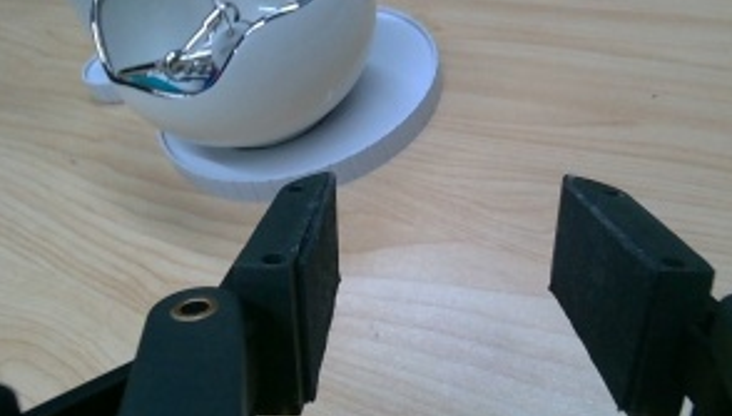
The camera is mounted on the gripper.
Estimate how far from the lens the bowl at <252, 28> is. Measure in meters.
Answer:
0.214 m or so.
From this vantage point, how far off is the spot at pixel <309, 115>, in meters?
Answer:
It's about 0.258 m away.
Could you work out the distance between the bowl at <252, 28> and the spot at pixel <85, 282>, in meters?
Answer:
About 0.150 m, straight-line.
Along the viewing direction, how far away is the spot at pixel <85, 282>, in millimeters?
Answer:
That's 270 mm.
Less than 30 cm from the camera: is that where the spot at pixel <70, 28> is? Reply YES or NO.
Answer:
NO
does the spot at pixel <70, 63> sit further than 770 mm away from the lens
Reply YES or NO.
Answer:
NO
